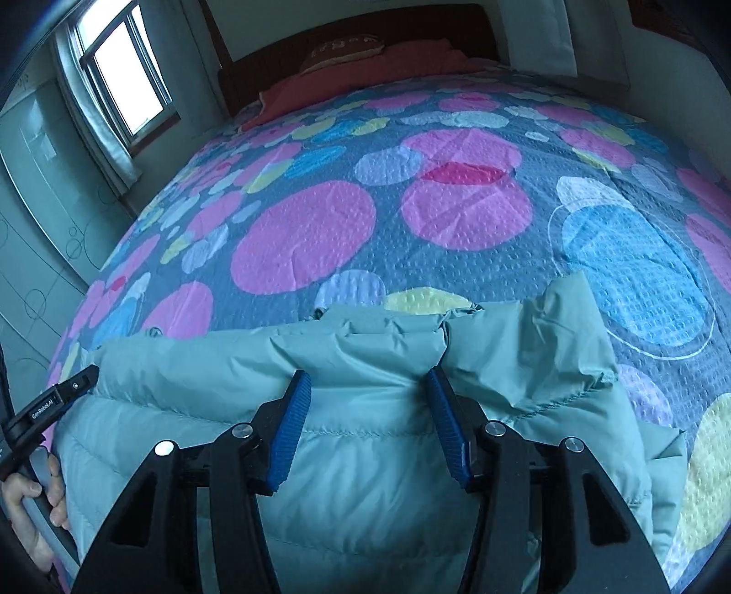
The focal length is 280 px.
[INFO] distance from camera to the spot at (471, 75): 65 cm
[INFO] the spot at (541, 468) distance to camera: 6 cm
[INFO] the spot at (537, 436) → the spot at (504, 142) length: 33 cm
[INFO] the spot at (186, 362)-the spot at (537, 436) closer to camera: the spot at (537, 436)
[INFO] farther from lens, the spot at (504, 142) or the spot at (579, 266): the spot at (504, 142)
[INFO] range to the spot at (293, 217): 28 cm
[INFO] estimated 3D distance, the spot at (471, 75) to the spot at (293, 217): 89 cm
